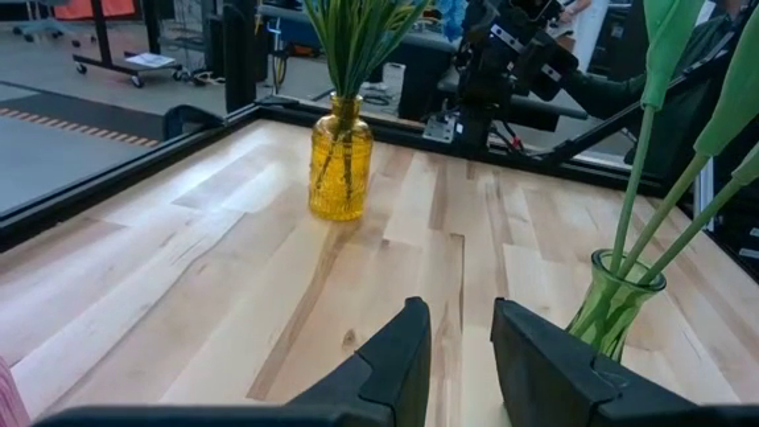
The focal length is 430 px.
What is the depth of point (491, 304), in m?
0.383
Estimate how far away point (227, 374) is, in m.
0.267
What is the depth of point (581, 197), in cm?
66.6
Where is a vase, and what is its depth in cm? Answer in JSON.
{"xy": [341, 136], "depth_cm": 43.3}
